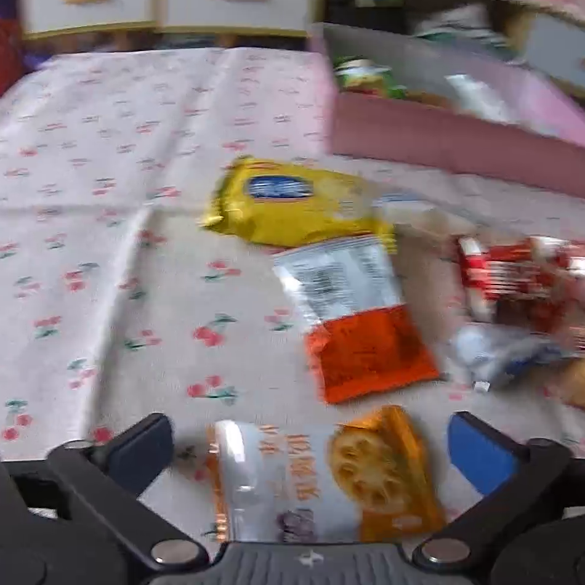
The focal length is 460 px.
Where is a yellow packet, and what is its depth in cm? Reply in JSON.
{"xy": [267, 202], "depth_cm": 21.3}
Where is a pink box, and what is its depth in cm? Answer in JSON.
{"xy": [578, 160], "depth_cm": 29.1}
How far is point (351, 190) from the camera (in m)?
0.229
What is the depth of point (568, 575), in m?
0.048
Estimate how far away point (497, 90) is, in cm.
43.3
